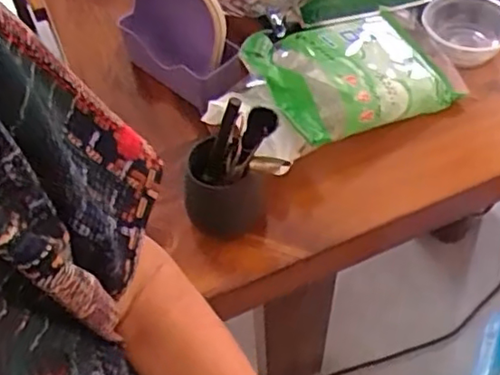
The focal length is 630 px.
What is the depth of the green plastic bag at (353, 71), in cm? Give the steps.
Edges: (240, 50), (466, 92)
Actual size ≈ 26.0 cm
Apparent size = √((466 - 240)² + (92 - 50)²) = 230 px
Distance from the camera = focal length · actual size / apparent size = 630 · 26.0 / 230 = 71.2 cm
